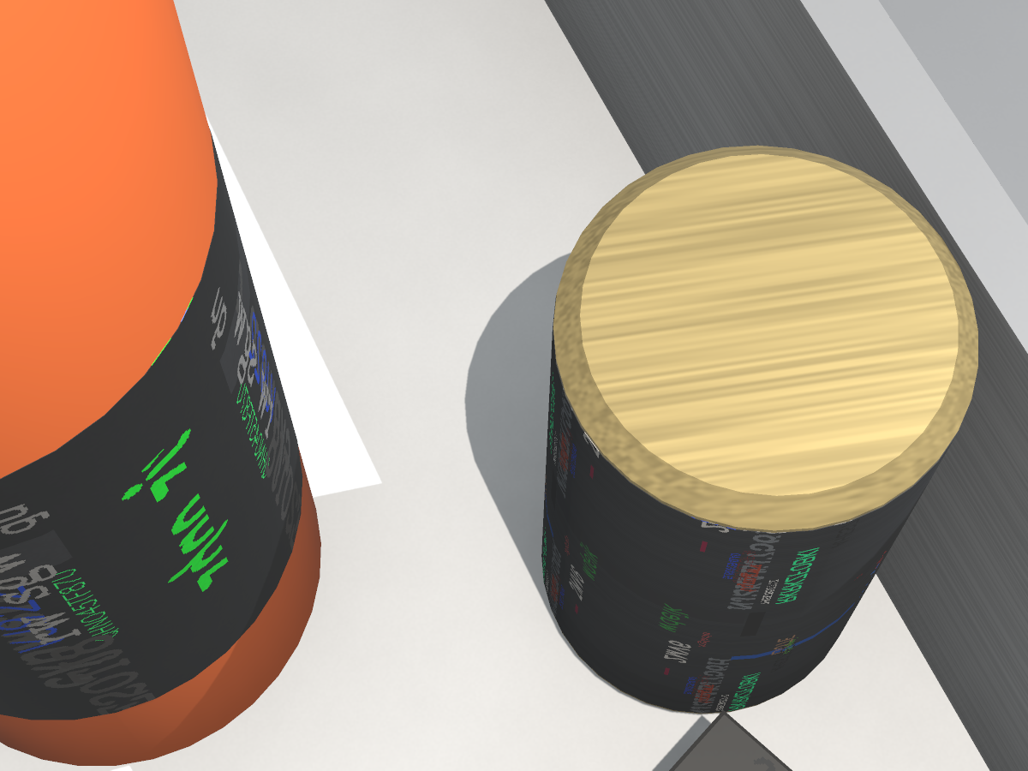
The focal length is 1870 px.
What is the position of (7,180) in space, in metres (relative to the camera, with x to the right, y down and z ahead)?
(-0.052, -0.021, 0.192)

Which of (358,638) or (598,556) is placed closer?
(598,556)

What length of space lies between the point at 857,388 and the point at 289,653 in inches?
6.11

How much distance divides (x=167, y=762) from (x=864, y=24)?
201 millimetres

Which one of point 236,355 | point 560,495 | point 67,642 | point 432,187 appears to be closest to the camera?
point 236,355

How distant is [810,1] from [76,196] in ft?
0.497

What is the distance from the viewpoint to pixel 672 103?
0.397 m

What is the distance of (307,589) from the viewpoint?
1.263 feet

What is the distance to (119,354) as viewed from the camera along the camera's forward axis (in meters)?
0.238

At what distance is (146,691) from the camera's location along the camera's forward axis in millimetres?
341

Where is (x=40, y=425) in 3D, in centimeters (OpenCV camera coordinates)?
(-5.9, 0.5, 23.5)

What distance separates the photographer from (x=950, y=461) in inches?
13.15

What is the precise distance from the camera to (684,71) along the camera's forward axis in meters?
0.382

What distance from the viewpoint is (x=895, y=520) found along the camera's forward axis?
29.7 centimetres

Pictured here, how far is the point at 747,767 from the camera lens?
1.166ft

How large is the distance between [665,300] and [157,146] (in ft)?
0.311

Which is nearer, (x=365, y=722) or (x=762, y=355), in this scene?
(x=762, y=355)
